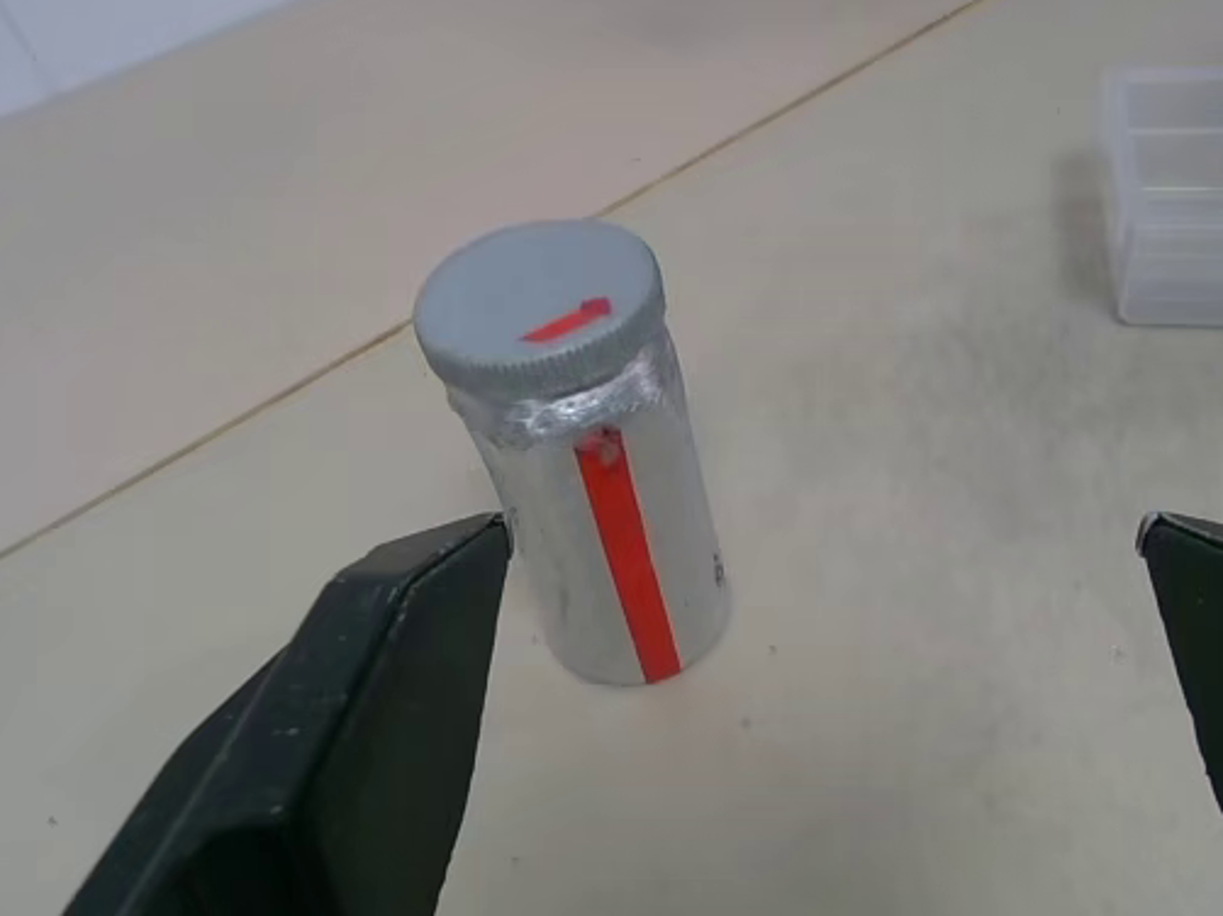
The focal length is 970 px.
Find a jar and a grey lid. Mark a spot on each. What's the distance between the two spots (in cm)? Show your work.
Jar: pixel (610, 544), depth ≈ 21.0 cm
Grey lid: pixel (539, 310), depth ≈ 18.5 cm
Difference in the image plane ≈ 4.8 cm
Depth difference = 21.0 − 18.5 = 2.5 cm
Straight-line distance = √(difference in the image plane² + depth difference²) = √(4.8² + 2.5²) = 5.4 cm
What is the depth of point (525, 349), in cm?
17.8
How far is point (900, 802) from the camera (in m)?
0.215
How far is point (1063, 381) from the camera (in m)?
0.301
